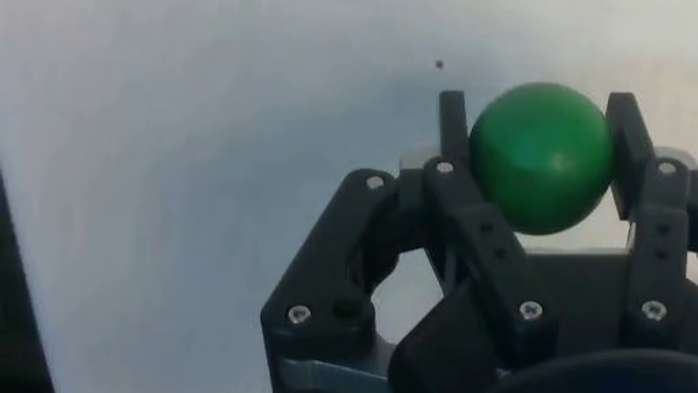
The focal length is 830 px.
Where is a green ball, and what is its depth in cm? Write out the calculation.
Position in the image: (540, 142)
Opposite edges: (495, 101), (592, 208)
Apparent size = √((592 - 495)² + (208 - 101)²) = 144 px
Physical size ≈ 3.6 cm
Distance from the camera = focal length × physical size / apparent size = 830 × 3.6 / 144 = 20.8 cm
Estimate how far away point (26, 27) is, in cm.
30.1
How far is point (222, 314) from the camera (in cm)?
37.6
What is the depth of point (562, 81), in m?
0.31
